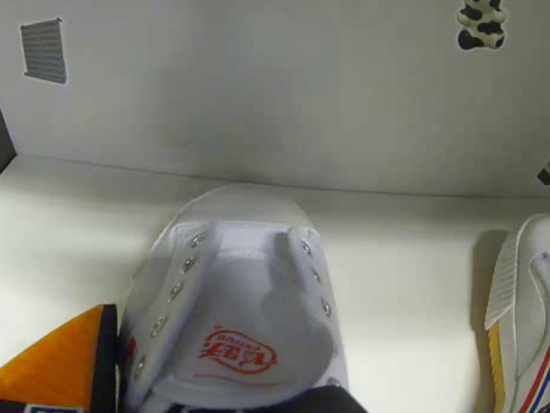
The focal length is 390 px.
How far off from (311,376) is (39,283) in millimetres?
144

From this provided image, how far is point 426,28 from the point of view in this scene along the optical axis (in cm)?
15.9

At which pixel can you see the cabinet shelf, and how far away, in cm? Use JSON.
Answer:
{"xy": [36, 233], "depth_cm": 18.7}

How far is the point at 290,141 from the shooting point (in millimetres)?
215

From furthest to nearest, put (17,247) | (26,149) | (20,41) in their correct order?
(26,149) > (17,247) > (20,41)

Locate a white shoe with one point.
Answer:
(236, 314)

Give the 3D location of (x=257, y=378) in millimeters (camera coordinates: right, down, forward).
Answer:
(0, 57, 103)

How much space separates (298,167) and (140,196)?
3.89 inches

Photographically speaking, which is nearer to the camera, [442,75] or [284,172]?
[442,75]

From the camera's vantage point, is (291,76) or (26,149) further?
(26,149)

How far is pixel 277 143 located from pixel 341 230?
7.0 centimetres

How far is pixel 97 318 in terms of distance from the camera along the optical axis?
0.14m

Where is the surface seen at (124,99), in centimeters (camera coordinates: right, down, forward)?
(-8.1, -6.6, 18.8)

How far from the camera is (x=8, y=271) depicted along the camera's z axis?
0.17 meters

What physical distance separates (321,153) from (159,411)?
0.17m

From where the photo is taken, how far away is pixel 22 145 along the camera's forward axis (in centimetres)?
21.8

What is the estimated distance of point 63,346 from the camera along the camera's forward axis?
0.358 feet

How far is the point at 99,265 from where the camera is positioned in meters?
0.18

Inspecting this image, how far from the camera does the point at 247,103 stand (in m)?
0.19
